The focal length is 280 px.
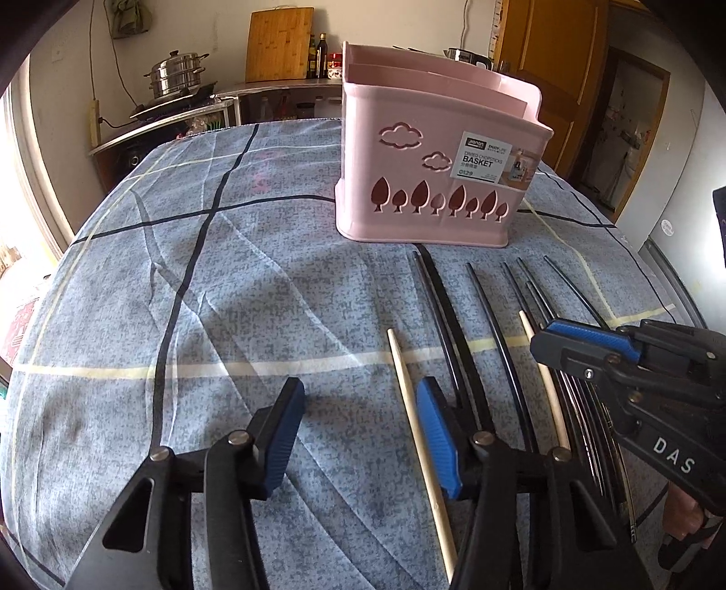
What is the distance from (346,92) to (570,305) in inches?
8.36

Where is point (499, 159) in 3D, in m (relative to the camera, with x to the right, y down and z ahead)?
(0.093, -0.102, 0.148)

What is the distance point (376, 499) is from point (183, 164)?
1.343 feet

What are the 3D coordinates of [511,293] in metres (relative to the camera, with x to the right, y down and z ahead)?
(0.105, -0.013, 0.172)

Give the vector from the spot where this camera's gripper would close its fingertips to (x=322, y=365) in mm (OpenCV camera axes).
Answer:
(-17, -10, 0)

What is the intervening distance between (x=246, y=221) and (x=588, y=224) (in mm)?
407

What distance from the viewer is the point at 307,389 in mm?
123

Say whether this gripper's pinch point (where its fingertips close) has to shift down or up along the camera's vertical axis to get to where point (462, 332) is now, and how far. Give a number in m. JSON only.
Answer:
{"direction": "up", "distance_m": 0.023}

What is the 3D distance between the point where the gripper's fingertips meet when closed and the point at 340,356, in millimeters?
16

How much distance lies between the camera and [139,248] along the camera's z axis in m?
0.174

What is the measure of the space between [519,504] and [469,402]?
0.197ft

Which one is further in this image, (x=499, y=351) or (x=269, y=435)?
(x=499, y=351)

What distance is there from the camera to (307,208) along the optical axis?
213 mm

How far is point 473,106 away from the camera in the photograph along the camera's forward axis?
0.389ft

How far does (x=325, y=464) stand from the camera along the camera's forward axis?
0.103 meters

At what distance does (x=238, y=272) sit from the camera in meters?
0.162

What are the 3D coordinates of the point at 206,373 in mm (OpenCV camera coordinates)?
(-75, 30, 121)

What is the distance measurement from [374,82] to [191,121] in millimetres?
1169

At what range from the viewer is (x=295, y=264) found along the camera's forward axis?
16.6cm

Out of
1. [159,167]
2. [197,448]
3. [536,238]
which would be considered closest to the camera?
[197,448]

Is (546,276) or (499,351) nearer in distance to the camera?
(499,351)

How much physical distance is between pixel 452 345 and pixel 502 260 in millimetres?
99

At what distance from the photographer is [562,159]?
47.26 inches

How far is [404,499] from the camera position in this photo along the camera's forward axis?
9.6 centimetres

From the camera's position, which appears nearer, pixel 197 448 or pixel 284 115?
pixel 197 448

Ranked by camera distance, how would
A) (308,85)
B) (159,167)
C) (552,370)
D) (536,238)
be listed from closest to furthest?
(552,370)
(536,238)
(159,167)
(308,85)

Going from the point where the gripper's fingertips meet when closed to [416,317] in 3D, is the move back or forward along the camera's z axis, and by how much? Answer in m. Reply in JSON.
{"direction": "forward", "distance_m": 0.023}
